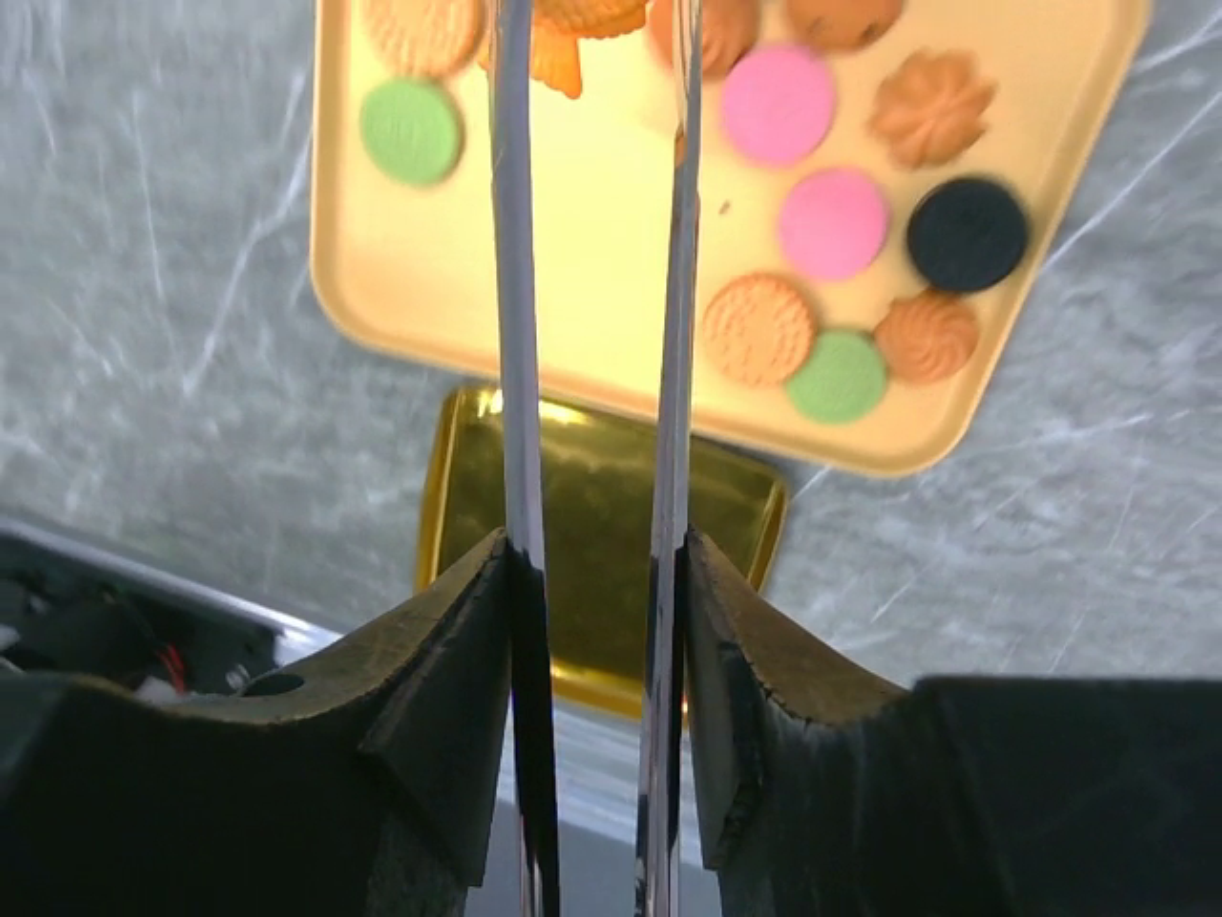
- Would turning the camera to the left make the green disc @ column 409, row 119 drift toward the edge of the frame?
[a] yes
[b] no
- b
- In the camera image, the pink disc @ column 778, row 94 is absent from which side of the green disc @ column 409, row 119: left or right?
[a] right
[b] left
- b
